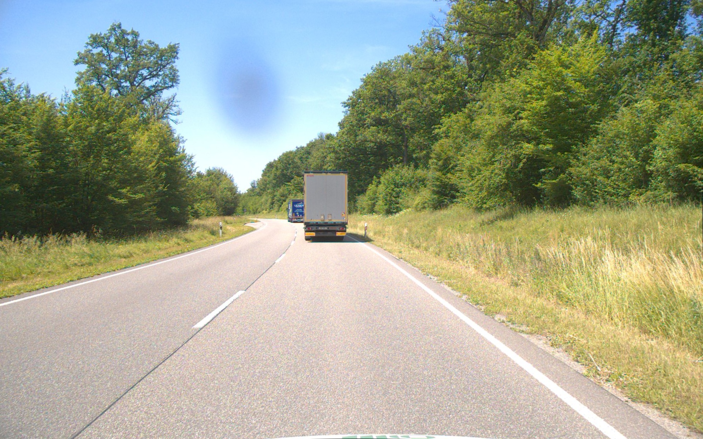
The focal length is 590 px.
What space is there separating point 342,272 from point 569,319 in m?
8.31

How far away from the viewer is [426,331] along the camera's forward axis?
8.03 meters

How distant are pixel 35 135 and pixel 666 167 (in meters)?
26.4

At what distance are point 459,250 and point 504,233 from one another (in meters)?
2.79

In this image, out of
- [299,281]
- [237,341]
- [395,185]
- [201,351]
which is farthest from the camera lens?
[395,185]

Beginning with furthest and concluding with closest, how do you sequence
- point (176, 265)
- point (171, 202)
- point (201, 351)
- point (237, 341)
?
point (171, 202) > point (176, 265) > point (237, 341) > point (201, 351)

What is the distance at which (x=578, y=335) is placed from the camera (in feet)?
24.9

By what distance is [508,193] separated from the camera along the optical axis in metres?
27.3

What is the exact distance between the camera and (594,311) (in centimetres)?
994

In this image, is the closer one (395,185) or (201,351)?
(201,351)

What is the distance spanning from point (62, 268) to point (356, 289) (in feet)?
34.9

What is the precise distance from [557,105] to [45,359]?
2179 centimetres

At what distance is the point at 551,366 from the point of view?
6191 millimetres

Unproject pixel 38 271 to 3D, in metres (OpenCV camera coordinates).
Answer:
(-8.87, 1.46, 16.45)

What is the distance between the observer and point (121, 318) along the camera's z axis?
8853mm

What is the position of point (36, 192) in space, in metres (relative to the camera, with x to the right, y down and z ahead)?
(-15.76, -1.09, 29.02)

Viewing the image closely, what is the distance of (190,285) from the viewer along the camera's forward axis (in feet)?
43.3

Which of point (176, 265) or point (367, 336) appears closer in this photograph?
point (367, 336)

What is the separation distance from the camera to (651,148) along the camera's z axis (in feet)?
60.0

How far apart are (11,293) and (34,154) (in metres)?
17.7

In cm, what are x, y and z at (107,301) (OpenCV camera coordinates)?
(-451, 148, 1068)

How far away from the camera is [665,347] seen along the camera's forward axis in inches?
288

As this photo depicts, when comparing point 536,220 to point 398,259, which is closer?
point 398,259
